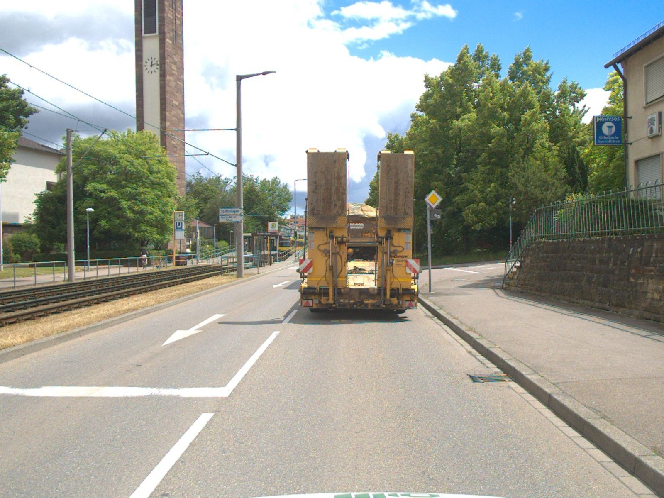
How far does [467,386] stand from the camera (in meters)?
7.50

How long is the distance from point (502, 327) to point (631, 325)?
82.6 inches

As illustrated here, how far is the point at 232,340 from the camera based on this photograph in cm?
1127

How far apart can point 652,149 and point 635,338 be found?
49.0 ft

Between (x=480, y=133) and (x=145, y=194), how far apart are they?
29066mm

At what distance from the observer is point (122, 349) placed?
10216mm

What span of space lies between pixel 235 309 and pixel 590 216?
34.0 ft

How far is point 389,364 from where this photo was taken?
9.02 meters

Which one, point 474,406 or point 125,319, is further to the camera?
point 125,319

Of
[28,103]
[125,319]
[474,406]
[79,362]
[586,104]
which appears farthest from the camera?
[586,104]

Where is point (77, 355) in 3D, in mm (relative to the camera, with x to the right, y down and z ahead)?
(-3694, 1472, 9869)

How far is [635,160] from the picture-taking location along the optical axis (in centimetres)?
2358

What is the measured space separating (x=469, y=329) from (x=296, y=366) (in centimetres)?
394

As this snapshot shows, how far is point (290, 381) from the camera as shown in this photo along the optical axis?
7853 mm

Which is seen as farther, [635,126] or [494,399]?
[635,126]

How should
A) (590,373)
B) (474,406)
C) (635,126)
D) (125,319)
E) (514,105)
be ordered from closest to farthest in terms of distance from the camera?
1. (474,406)
2. (590,373)
3. (125,319)
4. (635,126)
5. (514,105)

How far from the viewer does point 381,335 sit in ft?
38.7

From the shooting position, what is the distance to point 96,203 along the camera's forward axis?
56.4 meters

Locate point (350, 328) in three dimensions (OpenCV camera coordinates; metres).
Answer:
(0.36, 1.47, 13.09)

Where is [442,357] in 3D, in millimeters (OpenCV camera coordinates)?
(1556, 1467, 9445)

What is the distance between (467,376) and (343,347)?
8.95 feet

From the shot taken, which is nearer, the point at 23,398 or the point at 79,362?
the point at 23,398

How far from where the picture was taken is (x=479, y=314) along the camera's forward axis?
551 inches
